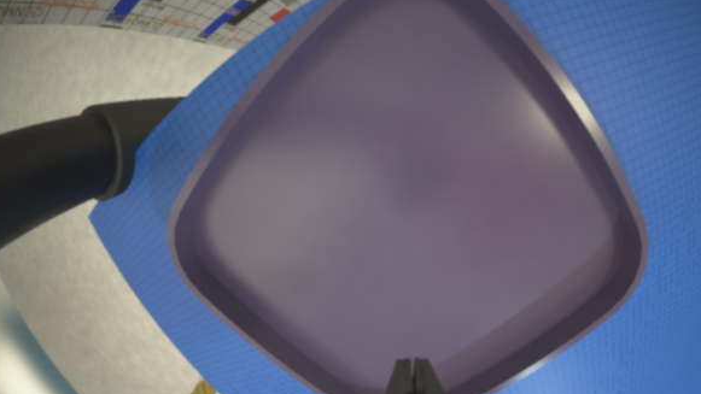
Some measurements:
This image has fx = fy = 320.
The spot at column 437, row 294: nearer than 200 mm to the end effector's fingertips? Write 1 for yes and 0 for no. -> 1
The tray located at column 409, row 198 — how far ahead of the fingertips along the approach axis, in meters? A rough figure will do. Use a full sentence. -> For the fingertips to be even with the tray located at column 409, row 198, the arm must advance 0.11 m.
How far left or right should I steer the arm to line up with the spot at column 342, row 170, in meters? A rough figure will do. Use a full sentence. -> Measured sideways from the fingers, the position of the spot at column 342, row 170 is 0.04 m left.
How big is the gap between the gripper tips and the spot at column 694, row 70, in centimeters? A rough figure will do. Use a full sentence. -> The spot at column 694, row 70 lies roughly 30 cm from the fingertips.
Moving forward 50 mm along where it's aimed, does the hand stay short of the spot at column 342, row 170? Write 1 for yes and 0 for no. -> 1
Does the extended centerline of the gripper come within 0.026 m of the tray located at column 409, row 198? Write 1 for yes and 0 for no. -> 0
